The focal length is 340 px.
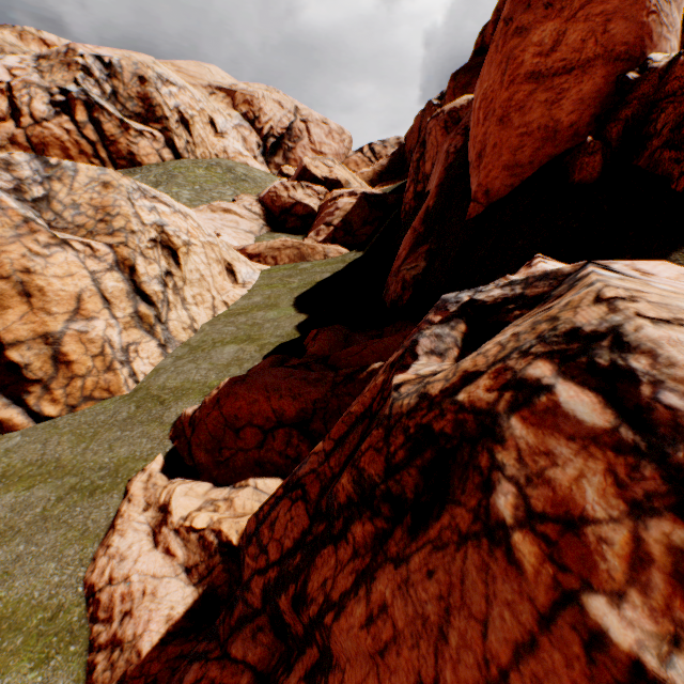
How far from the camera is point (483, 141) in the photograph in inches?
333

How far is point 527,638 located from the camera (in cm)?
141

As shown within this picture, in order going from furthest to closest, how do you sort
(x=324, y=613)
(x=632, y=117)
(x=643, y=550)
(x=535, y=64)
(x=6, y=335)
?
(x=6, y=335) → (x=535, y=64) → (x=632, y=117) → (x=324, y=613) → (x=643, y=550)

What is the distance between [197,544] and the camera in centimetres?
575

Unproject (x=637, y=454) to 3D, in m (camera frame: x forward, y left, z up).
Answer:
(1.46, -1.26, -0.48)

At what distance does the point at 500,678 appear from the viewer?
57.2 inches

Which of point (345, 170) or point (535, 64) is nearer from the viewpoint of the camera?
point (535, 64)

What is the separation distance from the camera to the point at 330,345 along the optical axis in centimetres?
1048

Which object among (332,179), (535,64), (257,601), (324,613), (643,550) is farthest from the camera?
(332,179)

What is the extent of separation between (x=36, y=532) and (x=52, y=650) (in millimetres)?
2607

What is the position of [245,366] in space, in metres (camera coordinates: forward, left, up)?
(11.60, 3.28, -0.82)

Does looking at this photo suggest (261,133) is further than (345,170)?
Yes

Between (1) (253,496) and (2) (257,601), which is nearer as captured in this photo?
(2) (257,601)

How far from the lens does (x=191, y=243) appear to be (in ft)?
49.9

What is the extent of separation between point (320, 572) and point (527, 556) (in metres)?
1.92

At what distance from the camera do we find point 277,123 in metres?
68.1

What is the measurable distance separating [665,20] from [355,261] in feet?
48.2

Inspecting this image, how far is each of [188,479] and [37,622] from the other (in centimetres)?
294

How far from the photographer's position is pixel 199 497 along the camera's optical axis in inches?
271

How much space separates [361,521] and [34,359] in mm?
11969

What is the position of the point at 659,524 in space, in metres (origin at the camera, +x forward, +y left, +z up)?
(1.31, -1.22, -0.70)

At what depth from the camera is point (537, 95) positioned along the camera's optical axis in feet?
24.2

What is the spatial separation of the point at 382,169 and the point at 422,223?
44129 mm
